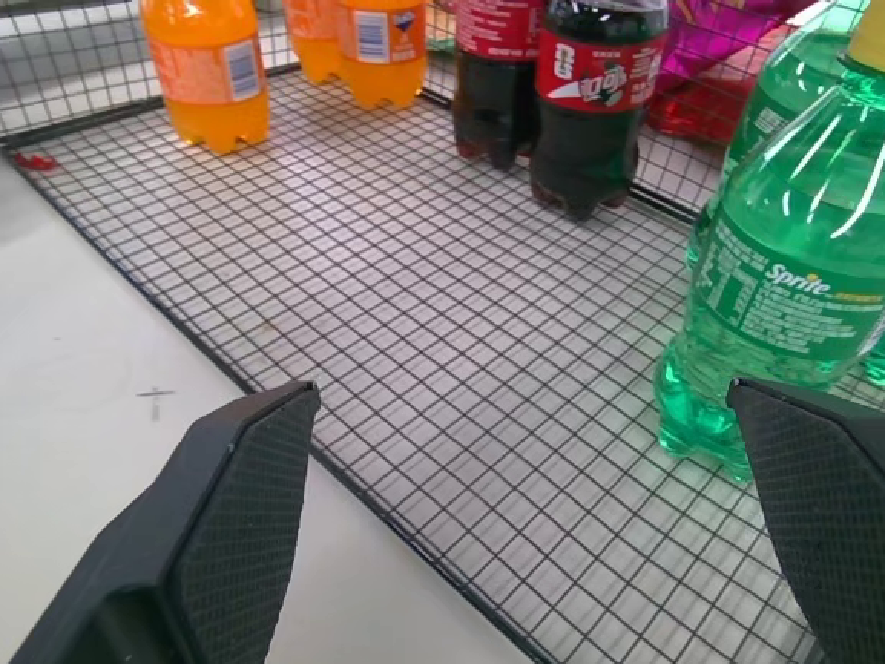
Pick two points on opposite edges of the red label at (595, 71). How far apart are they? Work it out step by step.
Actual size ≈ 5.9 cm
Endpoints: (537, 69), (655, 75)
Apparent size = √((655 - 537)² + (75 - 69)²) = 118 px
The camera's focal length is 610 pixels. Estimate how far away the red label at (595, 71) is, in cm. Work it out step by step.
Distance from the camera = focal length × actual size / apparent size = 610 × 5.9 / 118 = 30.5 cm
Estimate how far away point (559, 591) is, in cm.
20.8
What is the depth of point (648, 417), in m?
0.264
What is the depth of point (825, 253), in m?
0.163
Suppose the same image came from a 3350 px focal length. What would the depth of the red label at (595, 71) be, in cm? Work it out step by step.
Distance from the camera = focal length × actual size / apparent size = 3350 × 5.9 / 118 = 167.5 cm
